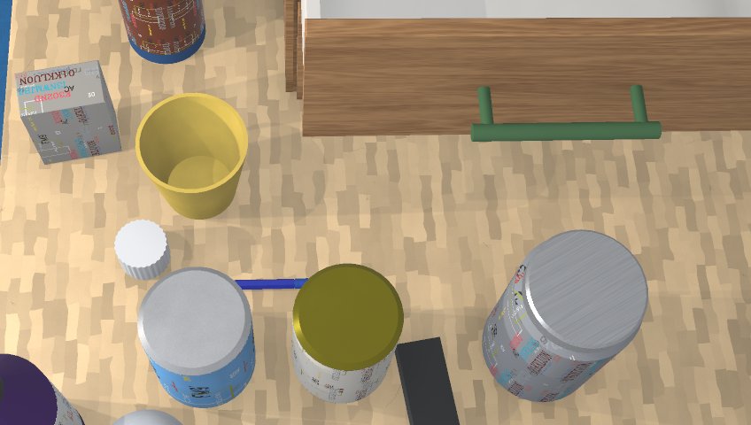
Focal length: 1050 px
distance from camera to the cup at (193, 152):
0.840 m
distance between the cap at (143, 249) and the box at (68, 112):
0.114 m
the cap at (143, 249) or the jar at (564, 315) in front:
The jar
the spot at pixel (484, 57) z distance from camera:
0.618 m
spatial distance the spot at pixel (484, 57) to the cup at (193, 152):
0.308 m
the spot at pixel (349, 327) distance from the jar at (564, 315):
0.140 m
